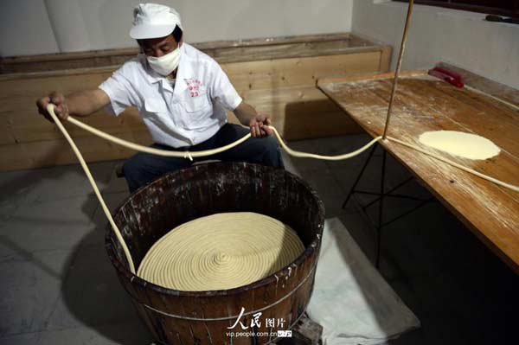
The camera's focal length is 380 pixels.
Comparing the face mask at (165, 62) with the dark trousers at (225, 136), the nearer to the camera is the face mask.
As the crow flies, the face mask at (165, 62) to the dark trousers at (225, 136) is 18.5 in.
